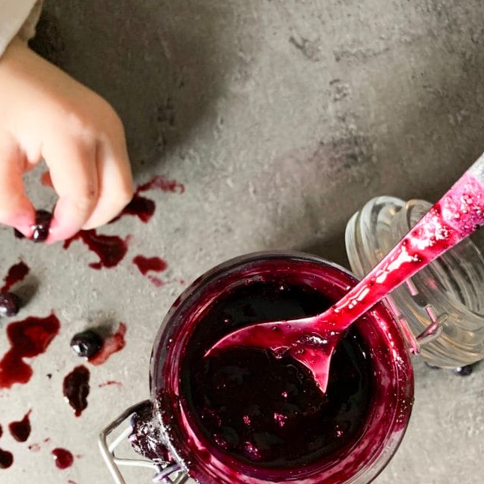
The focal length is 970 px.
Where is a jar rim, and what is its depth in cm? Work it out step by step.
Location: (193, 438)
Endpoints: (152, 359), (403, 429)
Size in pixels = √((403 - 152)² + (429 - 359)²) = 261 px
True size ≈ 9.0 cm
Depth = focal length · true size / size in pixels = 970 · 9.0 / 261 = 33.4 cm
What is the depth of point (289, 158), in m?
0.389
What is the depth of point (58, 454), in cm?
39.4
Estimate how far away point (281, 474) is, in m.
0.336
